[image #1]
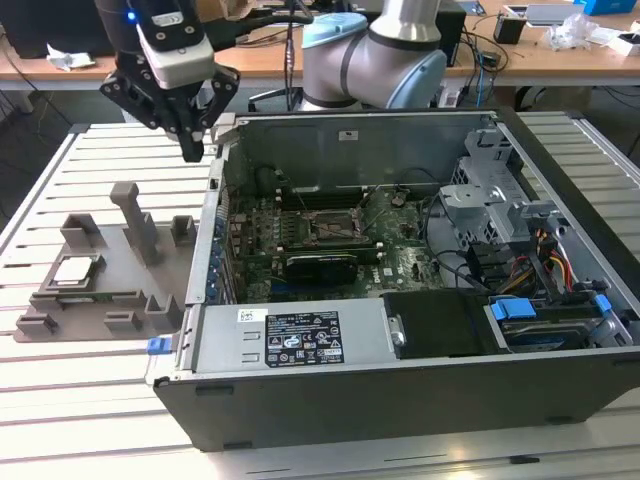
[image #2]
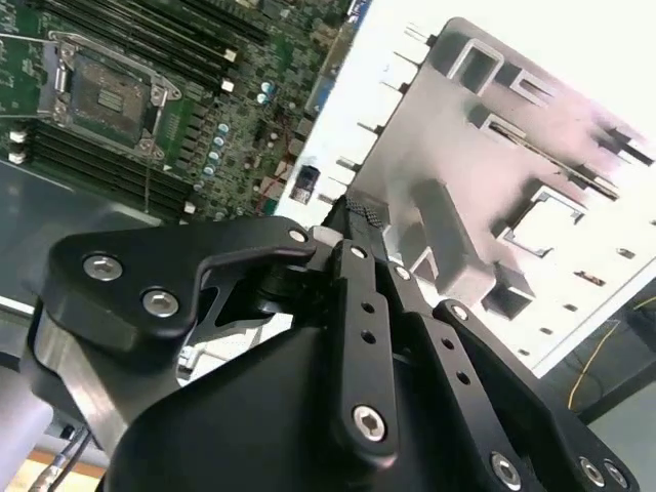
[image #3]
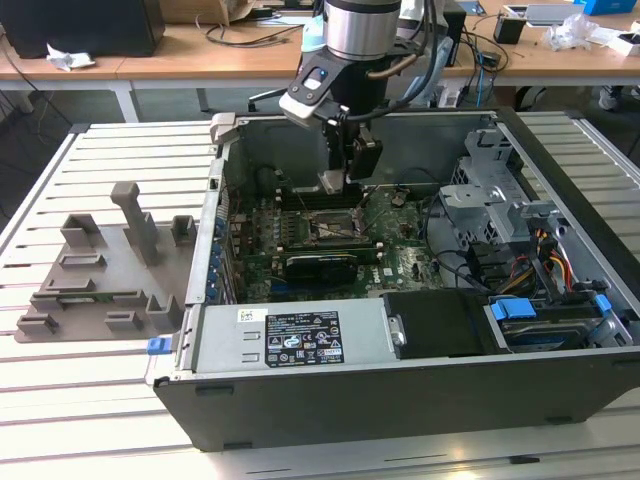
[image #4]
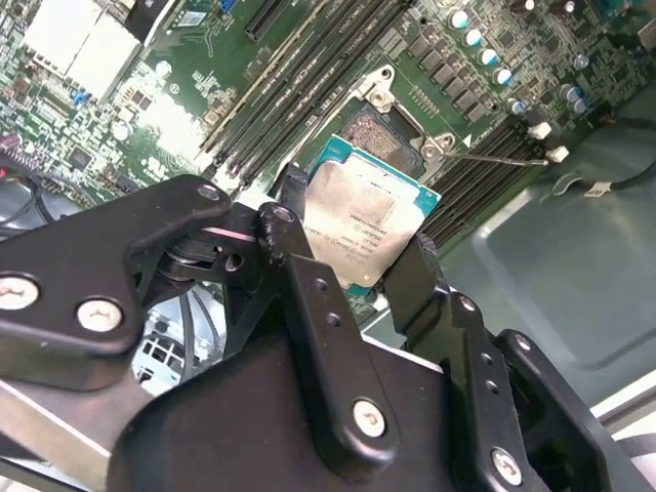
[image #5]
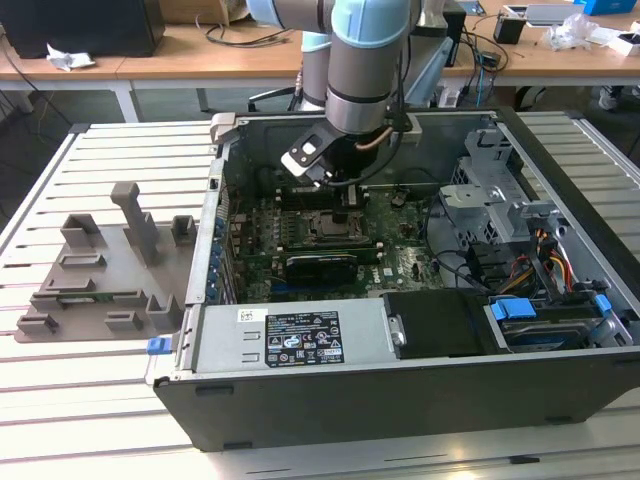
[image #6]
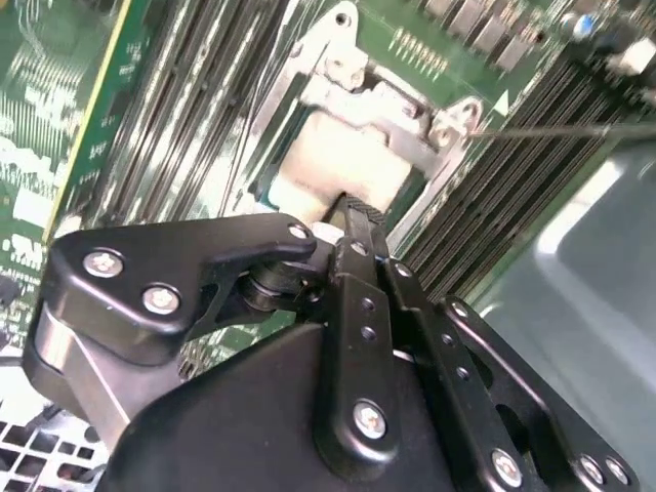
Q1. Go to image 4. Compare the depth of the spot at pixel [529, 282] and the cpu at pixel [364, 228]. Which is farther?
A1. the spot at pixel [529, 282]

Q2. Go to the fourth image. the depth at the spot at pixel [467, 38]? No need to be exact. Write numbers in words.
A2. twenty-two centimetres

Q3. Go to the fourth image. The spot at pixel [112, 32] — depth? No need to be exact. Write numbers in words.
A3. twenty-one centimetres

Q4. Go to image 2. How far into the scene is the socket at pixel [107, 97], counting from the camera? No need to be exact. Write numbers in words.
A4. thirty-two centimetres

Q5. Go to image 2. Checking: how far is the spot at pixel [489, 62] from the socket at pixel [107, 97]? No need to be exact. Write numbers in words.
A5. twenty-nine centimetres

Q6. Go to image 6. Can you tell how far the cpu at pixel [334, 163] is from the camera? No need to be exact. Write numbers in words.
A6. fifteen centimetres

